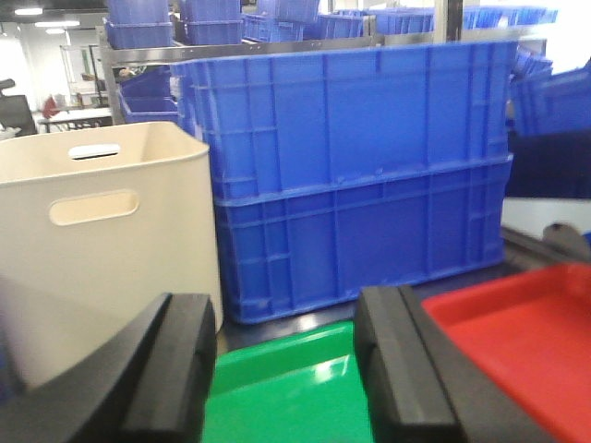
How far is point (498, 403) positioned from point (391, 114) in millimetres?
517

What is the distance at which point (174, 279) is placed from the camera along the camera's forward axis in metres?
0.488

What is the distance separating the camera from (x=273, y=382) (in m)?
0.468

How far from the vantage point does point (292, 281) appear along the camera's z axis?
56.9cm

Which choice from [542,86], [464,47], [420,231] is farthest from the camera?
[542,86]

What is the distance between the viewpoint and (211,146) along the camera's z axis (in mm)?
520

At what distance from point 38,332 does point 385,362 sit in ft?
1.508

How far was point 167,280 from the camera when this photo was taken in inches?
19.08

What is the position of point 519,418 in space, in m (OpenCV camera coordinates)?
(0.035, 0.033, 0.069)

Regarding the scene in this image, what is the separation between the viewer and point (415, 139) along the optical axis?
22.85 inches

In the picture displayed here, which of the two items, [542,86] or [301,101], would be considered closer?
[301,101]

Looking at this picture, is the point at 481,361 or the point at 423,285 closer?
the point at 481,361

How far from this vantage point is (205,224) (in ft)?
1.622

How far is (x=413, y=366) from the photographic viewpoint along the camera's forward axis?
0.083 metres

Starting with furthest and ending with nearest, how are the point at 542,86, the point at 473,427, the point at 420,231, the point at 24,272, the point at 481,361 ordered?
the point at 542,86
the point at 420,231
the point at 481,361
the point at 24,272
the point at 473,427

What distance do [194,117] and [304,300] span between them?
0.266m

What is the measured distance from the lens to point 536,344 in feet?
1.622

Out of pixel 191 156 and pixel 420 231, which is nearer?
pixel 191 156

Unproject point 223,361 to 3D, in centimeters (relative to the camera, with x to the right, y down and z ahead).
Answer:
(-6.0, 16.0, 45.9)

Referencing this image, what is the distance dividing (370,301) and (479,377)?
0.029 metres

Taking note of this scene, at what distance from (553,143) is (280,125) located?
44.2 centimetres

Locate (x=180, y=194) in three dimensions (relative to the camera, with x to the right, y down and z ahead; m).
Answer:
(-0.105, -0.008, 0.463)

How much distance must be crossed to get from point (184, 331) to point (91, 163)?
714 millimetres
